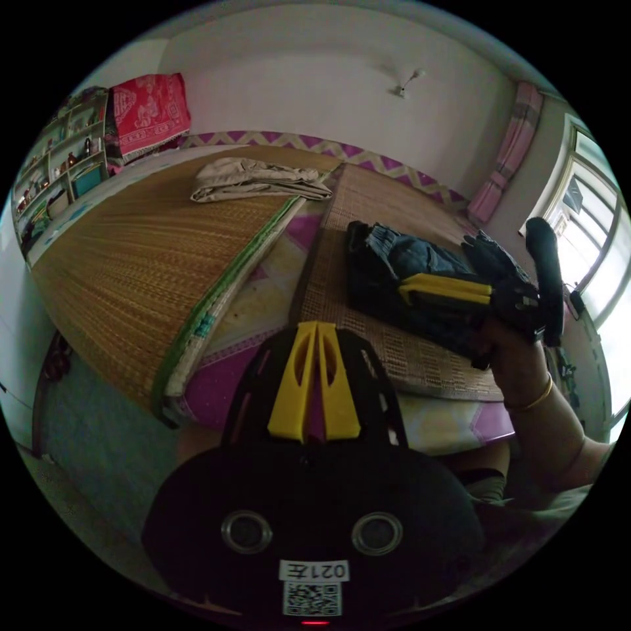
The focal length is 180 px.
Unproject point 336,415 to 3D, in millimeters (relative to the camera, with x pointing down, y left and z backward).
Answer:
(36, -7, -66)

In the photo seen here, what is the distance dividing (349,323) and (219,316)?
0.618 feet

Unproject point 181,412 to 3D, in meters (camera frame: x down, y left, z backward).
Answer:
(0.107, 0.162, -0.167)

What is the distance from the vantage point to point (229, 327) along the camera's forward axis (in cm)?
24.0

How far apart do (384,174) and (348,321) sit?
209.6cm

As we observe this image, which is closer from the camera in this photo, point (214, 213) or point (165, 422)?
point (165, 422)

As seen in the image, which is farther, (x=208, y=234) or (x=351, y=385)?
(x=208, y=234)

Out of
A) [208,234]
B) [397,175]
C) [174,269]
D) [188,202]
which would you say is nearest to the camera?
[174,269]

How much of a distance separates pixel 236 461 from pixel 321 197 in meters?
0.68

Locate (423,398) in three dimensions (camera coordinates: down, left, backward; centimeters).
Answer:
(11.6, -15.8, -24.0)

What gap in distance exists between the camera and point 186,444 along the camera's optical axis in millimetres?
156

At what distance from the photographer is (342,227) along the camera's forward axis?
45.5 cm

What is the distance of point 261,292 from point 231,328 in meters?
0.08

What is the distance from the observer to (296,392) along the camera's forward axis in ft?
0.25

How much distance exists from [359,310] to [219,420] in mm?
253

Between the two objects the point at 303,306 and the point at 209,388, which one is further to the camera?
the point at 303,306

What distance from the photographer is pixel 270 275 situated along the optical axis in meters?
0.32

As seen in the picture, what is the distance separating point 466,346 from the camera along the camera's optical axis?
0.983ft

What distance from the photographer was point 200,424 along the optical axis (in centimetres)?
17.2

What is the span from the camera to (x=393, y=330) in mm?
294

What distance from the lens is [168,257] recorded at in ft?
0.84

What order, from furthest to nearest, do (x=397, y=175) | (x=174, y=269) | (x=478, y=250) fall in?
(x=397, y=175)
(x=478, y=250)
(x=174, y=269)

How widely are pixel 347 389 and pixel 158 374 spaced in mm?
212
